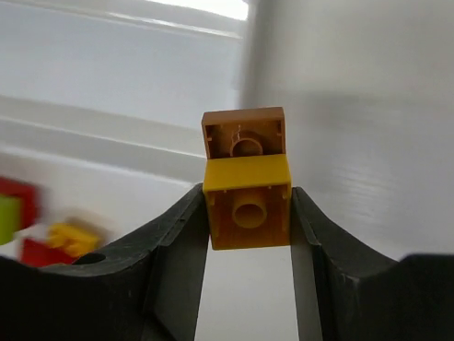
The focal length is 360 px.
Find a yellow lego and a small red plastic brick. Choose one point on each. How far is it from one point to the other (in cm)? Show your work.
Yellow lego: pixel (75, 241), depth ~ 25.7 cm
Small red plastic brick: pixel (28, 193), depth ~ 25.4 cm
Offset in the image plane ~ 4.7 cm
Depth offset = 25.7 - 25.4 = 0.3 cm
Straight-line distance = sqrt(offset in the image plane**2 + depth offset**2) = sqrt(4.7**2 + 0.3**2) = 4.7 cm
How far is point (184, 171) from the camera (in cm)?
25.0
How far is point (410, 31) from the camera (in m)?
0.21
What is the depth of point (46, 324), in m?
0.04
